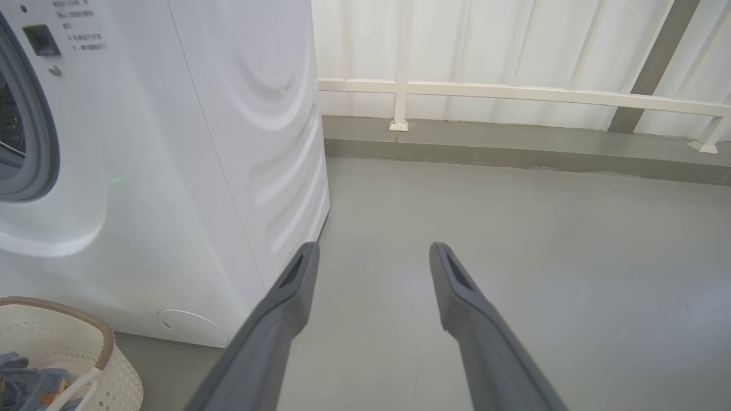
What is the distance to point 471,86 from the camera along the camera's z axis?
939 mm

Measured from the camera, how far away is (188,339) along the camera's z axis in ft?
1.464

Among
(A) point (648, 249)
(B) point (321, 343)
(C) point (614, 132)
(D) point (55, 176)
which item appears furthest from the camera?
(C) point (614, 132)

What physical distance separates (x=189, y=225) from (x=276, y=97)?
21.3cm

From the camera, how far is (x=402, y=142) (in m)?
1.004

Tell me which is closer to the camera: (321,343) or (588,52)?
(321,343)

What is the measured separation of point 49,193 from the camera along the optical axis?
0.303m

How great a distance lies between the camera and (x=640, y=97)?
90.5 cm

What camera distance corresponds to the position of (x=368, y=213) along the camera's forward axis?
2.513ft

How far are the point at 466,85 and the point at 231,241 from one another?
0.909 meters

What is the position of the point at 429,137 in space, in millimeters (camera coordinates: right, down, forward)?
(236, -236, 1030)

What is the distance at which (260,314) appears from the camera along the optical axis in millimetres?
72

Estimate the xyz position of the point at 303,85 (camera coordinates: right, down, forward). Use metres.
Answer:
(-0.104, -0.202, 0.487)

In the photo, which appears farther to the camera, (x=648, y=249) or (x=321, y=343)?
(x=648, y=249)

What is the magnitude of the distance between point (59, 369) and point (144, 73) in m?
0.472

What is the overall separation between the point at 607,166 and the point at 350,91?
0.903 meters

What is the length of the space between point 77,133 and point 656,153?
1421 millimetres

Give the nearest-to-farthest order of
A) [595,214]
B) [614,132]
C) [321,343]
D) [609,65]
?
[321,343]
[595,214]
[609,65]
[614,132]

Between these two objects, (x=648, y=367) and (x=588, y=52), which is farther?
(x=588, y=52)

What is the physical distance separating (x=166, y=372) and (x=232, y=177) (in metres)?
0.366

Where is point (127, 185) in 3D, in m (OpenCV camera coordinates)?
(-0.214, -0.016, 0.250)

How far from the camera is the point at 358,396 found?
1.348ft

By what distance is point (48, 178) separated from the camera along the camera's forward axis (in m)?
0.288
